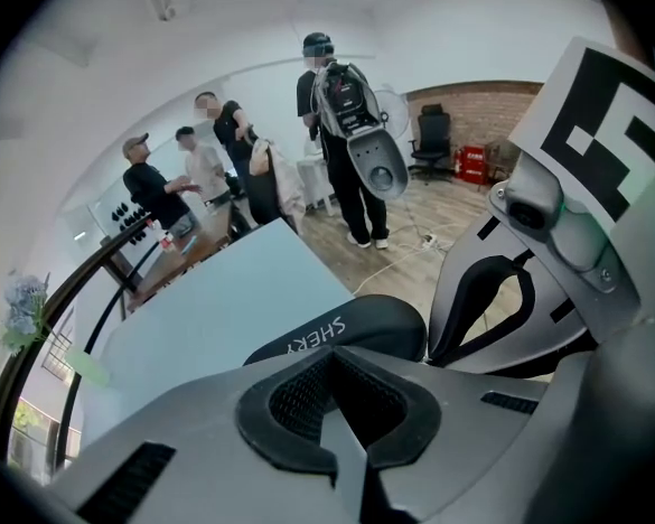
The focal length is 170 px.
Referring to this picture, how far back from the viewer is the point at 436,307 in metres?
0.11

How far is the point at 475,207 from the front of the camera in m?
1.42

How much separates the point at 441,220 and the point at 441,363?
1.75 meters

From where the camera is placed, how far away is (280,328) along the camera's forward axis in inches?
7.56

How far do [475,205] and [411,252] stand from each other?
3.637 ft

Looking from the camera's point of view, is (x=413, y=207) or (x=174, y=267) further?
(x=413, y=207)

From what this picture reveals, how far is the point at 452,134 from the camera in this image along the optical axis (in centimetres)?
177.7

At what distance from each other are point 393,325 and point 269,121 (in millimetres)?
2582

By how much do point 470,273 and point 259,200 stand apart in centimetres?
108.8

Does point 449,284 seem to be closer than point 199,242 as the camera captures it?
Yes

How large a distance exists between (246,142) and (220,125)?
2.758 feet

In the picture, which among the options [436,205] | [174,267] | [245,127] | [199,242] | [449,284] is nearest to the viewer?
[449,284]

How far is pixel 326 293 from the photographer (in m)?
0.21

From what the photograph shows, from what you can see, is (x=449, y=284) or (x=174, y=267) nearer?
(x=449, y=284)

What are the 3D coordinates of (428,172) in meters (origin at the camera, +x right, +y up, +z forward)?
(1.643, 1.462, 2.346)

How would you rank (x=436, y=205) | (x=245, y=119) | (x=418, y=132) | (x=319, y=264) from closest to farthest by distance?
(x=319, y=264) → (x=245, y=119) → (x=436, y=205) → (x=418, y=132)

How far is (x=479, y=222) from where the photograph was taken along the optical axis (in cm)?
8.3

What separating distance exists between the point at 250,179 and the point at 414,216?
4.970 feet

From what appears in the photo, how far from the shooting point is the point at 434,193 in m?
1.84

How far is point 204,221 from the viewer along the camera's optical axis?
39.53 inches

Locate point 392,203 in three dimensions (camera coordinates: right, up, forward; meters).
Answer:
(0.784, 0.713, 1.915)

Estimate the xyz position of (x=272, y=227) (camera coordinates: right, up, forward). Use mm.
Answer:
(-144, 90, 429)

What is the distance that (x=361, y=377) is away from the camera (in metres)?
0.07
